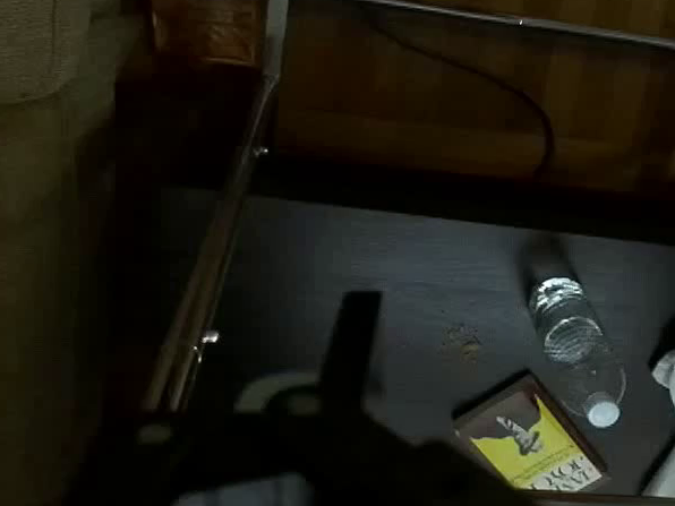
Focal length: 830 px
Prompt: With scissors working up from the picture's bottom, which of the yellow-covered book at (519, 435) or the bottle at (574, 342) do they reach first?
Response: the yellow-covered book

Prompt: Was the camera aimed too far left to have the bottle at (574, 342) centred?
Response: yes

